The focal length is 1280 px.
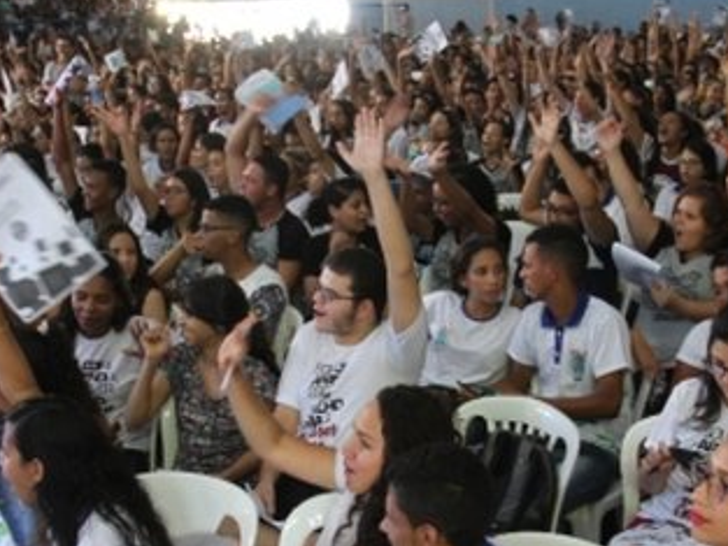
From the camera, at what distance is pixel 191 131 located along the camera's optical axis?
6983 mm

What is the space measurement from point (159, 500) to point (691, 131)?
4.28 metres

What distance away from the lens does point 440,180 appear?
16.4 feet

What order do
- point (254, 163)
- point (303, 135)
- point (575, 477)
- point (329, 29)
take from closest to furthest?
point (575, 477)
point (254, 163)
point (303, 135)
point (329, 29)

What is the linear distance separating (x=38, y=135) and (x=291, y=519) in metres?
5.30

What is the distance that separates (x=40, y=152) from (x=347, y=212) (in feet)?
9.17

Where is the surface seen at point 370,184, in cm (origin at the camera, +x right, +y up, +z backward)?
(2, 24, -355)

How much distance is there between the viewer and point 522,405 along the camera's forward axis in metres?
3.59

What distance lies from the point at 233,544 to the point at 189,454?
0.87 metres

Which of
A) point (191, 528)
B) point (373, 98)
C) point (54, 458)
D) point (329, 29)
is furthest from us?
point (329, 29)

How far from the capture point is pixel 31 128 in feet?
25.7

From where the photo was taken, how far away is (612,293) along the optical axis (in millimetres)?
5124

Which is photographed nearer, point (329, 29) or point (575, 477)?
point (575, 477)

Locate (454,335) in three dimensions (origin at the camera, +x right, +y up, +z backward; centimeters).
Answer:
(29, -20, -414)

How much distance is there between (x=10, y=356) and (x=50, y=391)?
190mm

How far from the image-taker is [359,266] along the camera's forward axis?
11.5ft

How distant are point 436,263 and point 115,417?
174 cm

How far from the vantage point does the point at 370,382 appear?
3.44 metres

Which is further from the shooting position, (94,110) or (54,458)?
(94,110)

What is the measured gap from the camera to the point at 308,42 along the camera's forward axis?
52.3 ft

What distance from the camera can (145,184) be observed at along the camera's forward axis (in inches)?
237

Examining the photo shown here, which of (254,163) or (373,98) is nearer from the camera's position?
(254,163)

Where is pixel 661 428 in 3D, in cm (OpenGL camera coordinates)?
(75, -39, -322)
